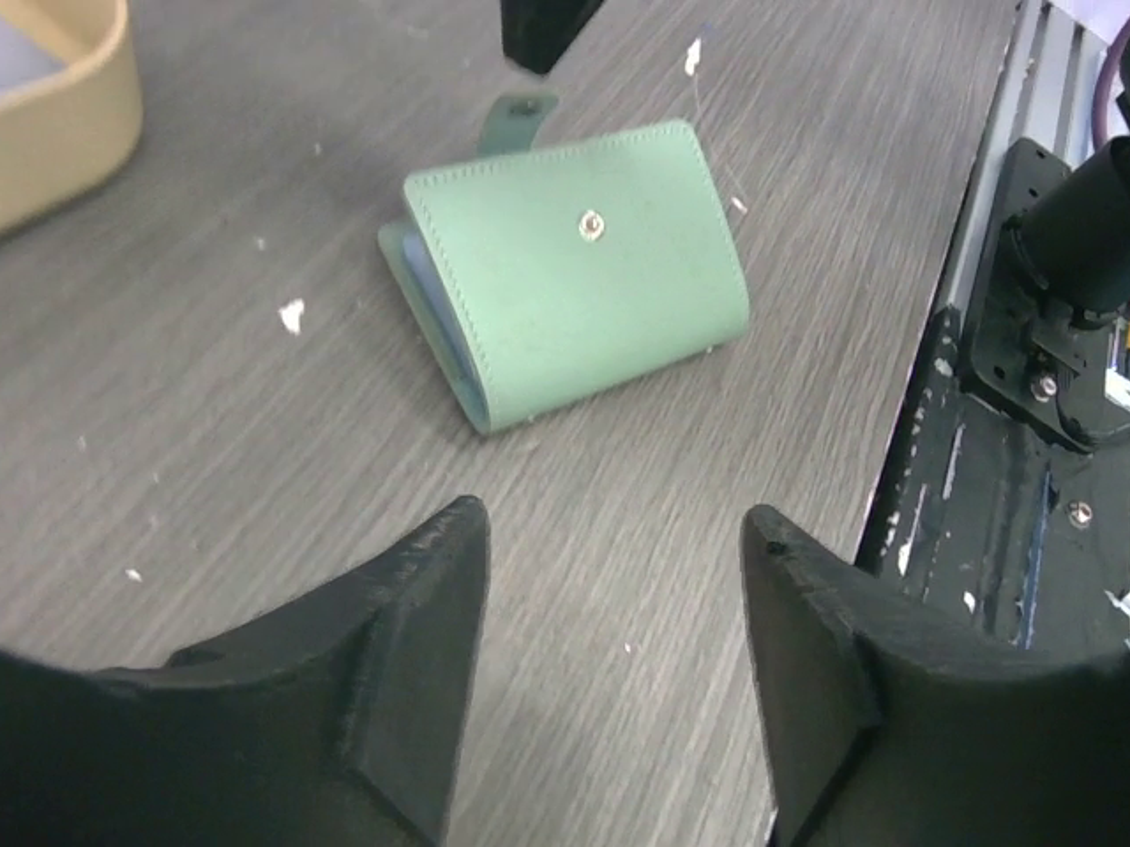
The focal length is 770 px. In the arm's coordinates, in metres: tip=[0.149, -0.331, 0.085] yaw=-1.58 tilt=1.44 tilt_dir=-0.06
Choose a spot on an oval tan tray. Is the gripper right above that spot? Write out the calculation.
Oval tan tray: at (11, 154)
Spot straight below the gripper: (525, 626)
Error right in the picture ~ -0.143 m
Error up in the picture ~ 0.088 m
Picture right, in the arm's axes = (cos(yaw), sin(yaw)) = (cos(-1.58), sin(-1.58)) = (-0.009, -1.000)
Picture up, in the arm's axes = (-sin(yaw), cos(yaw)) = (1.000, -0.009)
Move = error right * picture right + error up * picture up = -0.143 * (-0.009, -1.000) + 0.088 * (1.000, -0.009) = (0.089, 0.142) m
Target = tip + move = (0.149, -0.331) + (0.089, 0.142) = (0.238, -0.189) m
Distance to move = sqrt(0.089**2 + 0.142**2) = 0.168 m
Lined up (within 0.02 m)? 0.168 >= 0.02, so no
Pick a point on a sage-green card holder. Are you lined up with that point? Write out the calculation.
Sage-green card holder: at (562, 254)
Spot straight below the gripper: (525, 626)
Error right in the picture ~ -0.006 m (measured parallel to the ground, though from here the point appears right of the landing spot)
Error up in the picture ~ 0.098 m
Picture right, in the arm's axes = (cos(yaw), sin(yaw)) = (cos(-1.58), sin(-1.58)) = (-0.009, -1.000)
Picture up, in the arm's axes = (-sin(yaw), cos(yaw)) = (1.000, -0.009)
Move = error right * picture right + error up * picture up = -0.006 * (-0.009, -1.000) + 0.098 * (1.000, -0.009) = (0.098, 0.005) m
Target = tip + move = (0.149, -0.331) + (0.098, 0.005) = (0.247, -0.326) m
Distance to move = sqrt(0.098**2 + 0.005**2) = 0.098 m
Lined up (within 0.02 m)? 0.098 >= 0.02, so no
